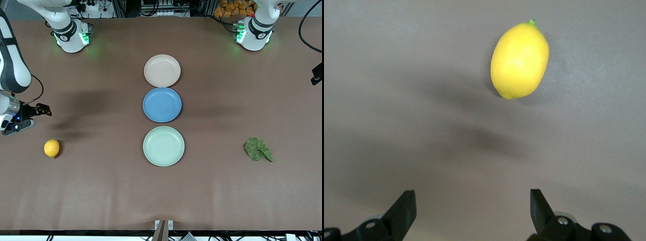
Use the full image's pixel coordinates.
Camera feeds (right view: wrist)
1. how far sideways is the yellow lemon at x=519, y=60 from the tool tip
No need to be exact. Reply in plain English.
The off-center distance of the yellow lemon at x=519, y=60 from the gripper centerline is 4 centimetres to the right.
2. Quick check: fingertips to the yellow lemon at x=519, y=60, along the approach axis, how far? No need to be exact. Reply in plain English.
The forward offset of the yellow lemon at x=519, y=60 from the gripper's fingertips along the gripper's axis is 4 centimetres.
